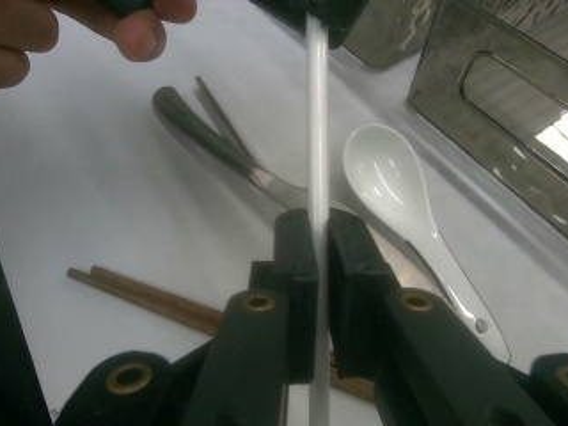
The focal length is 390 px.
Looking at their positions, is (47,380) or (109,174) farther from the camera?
(109,174)

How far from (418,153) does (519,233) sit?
71 mm

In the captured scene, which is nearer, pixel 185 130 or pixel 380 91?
pixel 185 130

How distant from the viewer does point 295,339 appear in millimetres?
70

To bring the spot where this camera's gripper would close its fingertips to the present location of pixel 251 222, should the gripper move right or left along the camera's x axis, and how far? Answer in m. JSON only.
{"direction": "left", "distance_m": 0.026}

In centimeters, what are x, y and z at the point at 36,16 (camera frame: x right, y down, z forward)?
(-8.9, -7.0, 13.7)

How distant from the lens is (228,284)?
192 mm

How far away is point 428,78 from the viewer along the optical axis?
0.742 ft

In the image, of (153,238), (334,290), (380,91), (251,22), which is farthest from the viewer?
(251,22)

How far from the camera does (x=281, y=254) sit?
3.00 inches

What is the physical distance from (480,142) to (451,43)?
2.24 inches

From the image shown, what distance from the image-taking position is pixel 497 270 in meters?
0.196

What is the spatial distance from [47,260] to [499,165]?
24.9 cm

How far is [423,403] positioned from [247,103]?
0.230 metres

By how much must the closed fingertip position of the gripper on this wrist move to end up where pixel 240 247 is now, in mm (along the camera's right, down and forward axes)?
(-31, 11, 90)

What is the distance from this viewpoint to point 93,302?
187 mm

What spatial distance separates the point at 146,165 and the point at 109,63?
10.0cm

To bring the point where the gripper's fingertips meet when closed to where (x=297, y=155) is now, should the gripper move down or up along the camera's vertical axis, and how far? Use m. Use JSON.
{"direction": "up", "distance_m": 0.041}

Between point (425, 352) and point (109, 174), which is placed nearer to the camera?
point (425, 352)

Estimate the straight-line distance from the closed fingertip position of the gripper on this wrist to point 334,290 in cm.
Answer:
3.6

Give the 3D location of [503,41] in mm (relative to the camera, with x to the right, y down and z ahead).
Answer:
(100, -79, 176)

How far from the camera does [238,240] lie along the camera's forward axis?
0.204m

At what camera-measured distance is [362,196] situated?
20.3 centimetres

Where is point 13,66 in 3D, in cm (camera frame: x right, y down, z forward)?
(-10.3, -5.6, 14.5)

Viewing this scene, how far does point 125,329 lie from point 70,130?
0.137m

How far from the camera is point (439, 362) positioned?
0.051 meters

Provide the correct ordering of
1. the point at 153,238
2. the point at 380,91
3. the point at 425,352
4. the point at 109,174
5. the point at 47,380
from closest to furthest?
the point at 425,352, the point at 47,380, the point at 153,238, the point at 109,174, the point at 380,91
